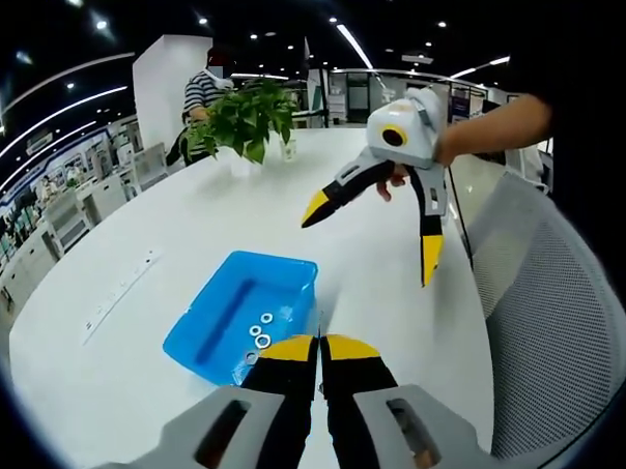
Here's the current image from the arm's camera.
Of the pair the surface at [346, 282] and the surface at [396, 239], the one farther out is the surface at [396, 239].
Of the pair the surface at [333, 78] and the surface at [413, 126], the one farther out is the surface at [333, 78].
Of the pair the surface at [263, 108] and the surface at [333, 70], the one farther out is the surface at [333, 70].
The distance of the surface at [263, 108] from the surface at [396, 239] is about 51.7 centimetres.
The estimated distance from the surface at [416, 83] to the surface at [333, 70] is 238.8 centimetres.
